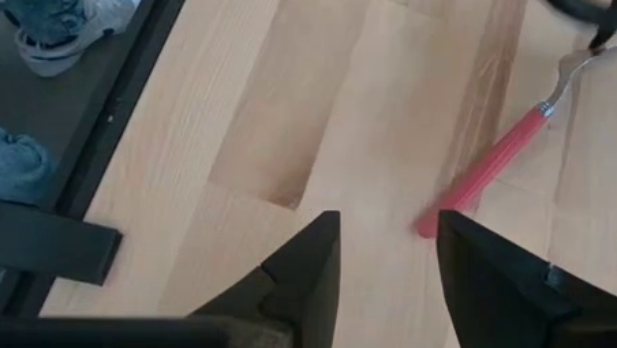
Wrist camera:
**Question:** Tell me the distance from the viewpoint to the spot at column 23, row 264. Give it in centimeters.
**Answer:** roughly 19.9 centimeters

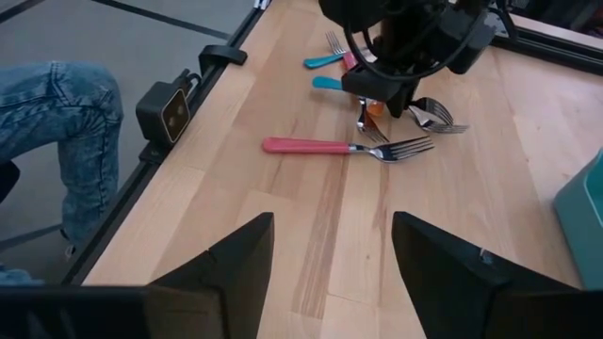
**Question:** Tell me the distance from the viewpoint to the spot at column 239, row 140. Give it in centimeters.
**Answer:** roughly 33.7 centimeters

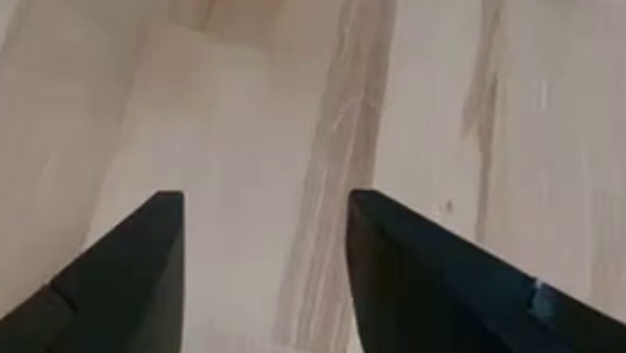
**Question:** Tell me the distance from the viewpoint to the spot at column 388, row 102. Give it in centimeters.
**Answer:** roughly 29.0 centimeters

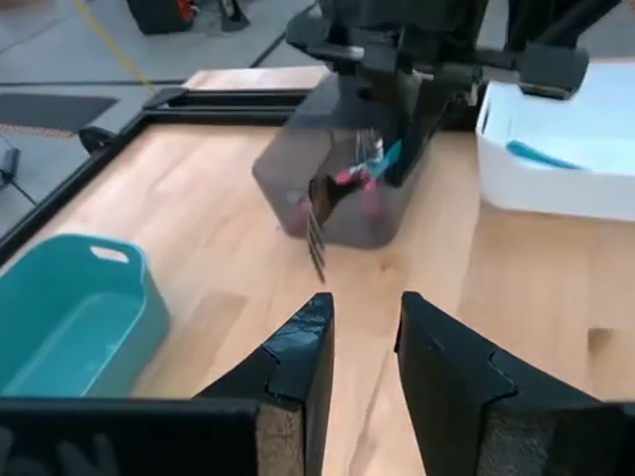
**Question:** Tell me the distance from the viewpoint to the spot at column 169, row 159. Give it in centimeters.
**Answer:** roughly 62.1 centimeters

